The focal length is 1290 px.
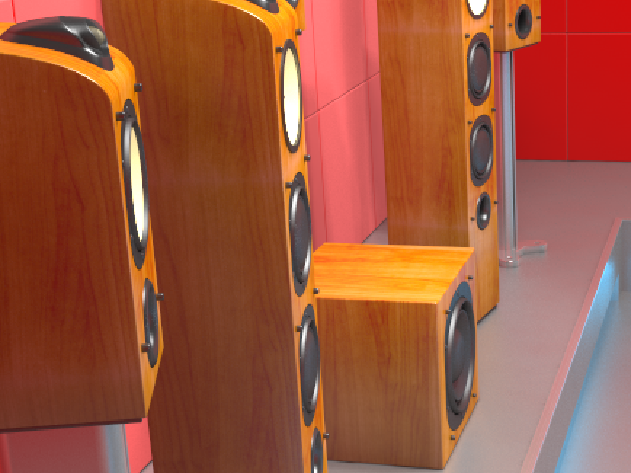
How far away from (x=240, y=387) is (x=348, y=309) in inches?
27.1

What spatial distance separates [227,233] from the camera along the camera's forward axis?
1833 mm

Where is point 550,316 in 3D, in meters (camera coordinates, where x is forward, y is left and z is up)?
(3.39, -0.62, -0.21)

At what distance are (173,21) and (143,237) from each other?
0.42 metres

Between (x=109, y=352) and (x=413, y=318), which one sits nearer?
(x=109, y=352)

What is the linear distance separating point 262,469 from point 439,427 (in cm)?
72

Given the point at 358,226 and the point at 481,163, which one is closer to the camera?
the point at 481,163

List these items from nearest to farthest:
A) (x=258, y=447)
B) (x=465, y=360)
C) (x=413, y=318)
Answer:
(x=258, y=447), (x=413, y=318), (x=465, y=360)

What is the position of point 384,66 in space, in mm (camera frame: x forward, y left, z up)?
(3231, -174, 427)

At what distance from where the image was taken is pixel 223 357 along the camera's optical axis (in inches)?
74.4

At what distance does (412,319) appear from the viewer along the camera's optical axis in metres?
2.52

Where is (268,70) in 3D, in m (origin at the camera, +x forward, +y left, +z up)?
(1.76, 0.06, 0.22)

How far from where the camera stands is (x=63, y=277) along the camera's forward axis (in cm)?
134

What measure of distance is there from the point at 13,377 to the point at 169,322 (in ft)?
1.73

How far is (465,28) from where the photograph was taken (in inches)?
123

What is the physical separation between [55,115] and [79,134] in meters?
0.03

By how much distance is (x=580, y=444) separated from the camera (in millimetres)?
3210

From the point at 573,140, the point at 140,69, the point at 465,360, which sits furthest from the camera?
the point at 573,140

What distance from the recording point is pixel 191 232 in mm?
1841

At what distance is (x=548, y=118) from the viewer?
4986mm

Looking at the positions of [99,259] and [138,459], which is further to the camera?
[138,459]

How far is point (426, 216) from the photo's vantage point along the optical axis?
3294 mm

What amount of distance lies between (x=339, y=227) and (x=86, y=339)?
2561mm
